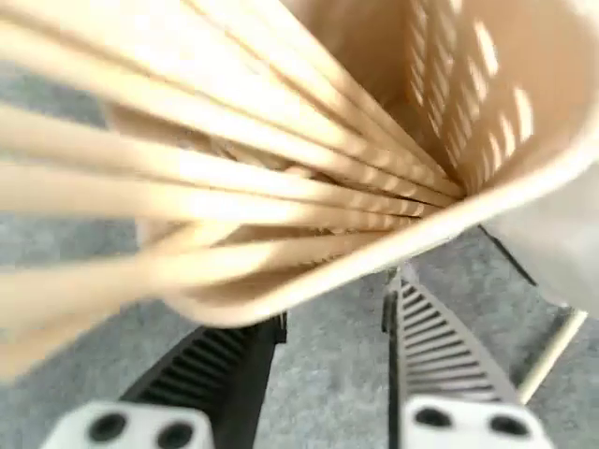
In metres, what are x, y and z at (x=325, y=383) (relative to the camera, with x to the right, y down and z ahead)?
(0.012, 0.078, 0.207)

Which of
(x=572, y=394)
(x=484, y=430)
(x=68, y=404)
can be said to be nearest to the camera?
(x=484, y=430)

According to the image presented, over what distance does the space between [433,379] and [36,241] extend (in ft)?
0.814

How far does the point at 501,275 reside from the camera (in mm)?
194

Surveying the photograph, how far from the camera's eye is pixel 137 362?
23.0 cm

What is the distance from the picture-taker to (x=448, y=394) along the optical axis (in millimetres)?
80

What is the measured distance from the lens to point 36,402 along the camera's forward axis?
0.241 m

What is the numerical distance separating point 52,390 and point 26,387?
0.018 m

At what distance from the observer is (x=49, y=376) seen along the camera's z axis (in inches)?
9.48

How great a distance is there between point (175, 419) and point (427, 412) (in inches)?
1.74

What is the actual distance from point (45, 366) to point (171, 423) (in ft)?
0.703

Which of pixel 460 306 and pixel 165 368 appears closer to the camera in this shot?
pixel 165 368

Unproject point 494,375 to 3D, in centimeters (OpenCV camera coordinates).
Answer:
(3.9, 3.0, 8.4)

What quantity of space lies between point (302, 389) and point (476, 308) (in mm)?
92

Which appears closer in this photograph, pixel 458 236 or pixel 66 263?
pixel 458 236

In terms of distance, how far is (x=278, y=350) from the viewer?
214mm

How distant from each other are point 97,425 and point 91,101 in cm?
22.9

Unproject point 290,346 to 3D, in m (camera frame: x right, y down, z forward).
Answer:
(-0.005, 0.062, 0.213)

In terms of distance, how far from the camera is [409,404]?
0.249 ft

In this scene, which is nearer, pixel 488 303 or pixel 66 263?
pixel 488 303

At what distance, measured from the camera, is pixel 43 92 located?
10.29 inches

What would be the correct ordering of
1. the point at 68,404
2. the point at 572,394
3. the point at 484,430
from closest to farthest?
the point at 484,430
the point at 572,394
the point at 68,404

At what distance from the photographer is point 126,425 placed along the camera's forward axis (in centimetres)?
7.3
